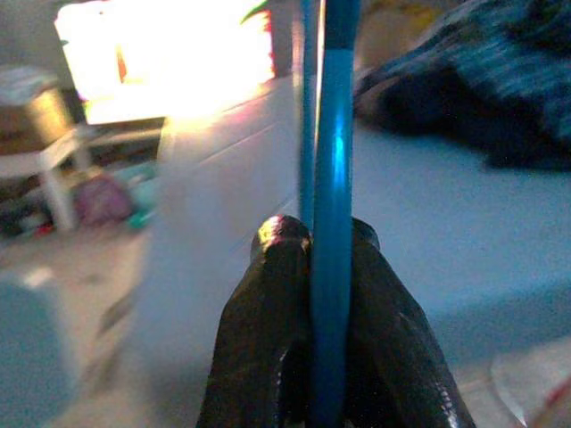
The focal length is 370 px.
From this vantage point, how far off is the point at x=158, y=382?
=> 5.1 inches
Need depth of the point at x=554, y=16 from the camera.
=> 9.9 inches
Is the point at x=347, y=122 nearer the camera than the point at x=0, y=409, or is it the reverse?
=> the point at x=347, y=122
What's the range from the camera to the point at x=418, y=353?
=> 2.2 inches
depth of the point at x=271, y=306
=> 2.4 inches
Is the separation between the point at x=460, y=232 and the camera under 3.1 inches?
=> no
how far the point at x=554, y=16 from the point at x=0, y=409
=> 24.6 inches
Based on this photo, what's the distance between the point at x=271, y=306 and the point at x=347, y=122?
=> 1.4 inches
